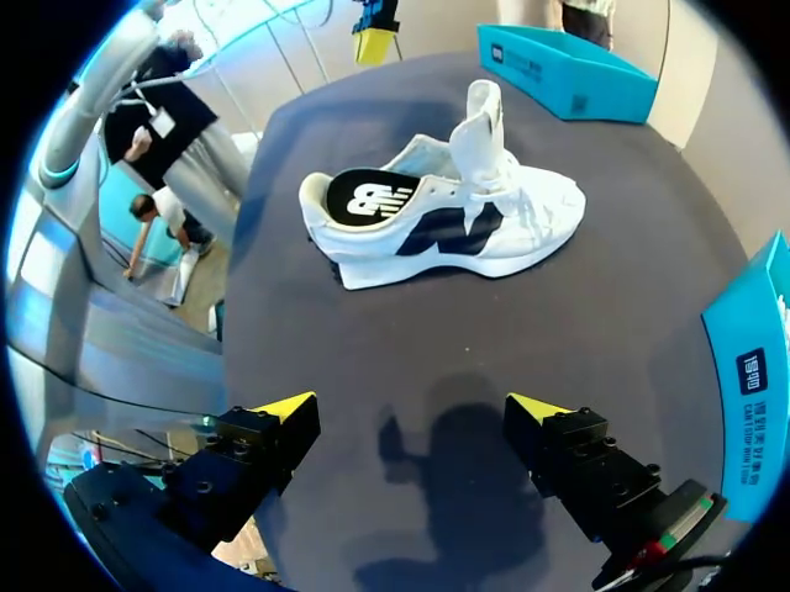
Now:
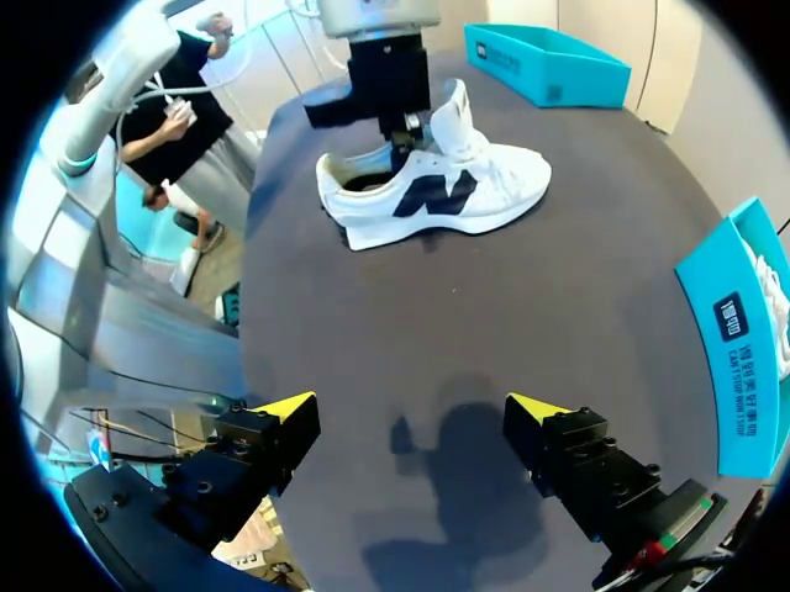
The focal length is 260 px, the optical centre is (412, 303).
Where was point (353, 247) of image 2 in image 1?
[348, 285]
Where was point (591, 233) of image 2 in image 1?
[623, 277]
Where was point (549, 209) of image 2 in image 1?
[579, 246]
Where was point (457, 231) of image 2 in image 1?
[473, 273]
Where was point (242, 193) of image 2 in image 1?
[238, 199]
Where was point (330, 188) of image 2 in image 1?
[317, 220]
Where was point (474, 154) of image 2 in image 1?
[503, 182]
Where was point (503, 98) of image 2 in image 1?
[522, 107]
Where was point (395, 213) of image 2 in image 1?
[399, 252]
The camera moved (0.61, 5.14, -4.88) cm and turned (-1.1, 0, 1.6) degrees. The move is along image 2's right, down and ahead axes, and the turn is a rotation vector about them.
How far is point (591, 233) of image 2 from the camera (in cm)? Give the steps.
Same point in image 1: (623, 277)
Lens distortion: too large to triangulate
Depth by eye ≈ 27.5 cm
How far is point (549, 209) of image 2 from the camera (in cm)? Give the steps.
Same point in image 1: (579, 246)
Lens distortion: too large to triangulate
Depth by eye ≈ 29.8 cm
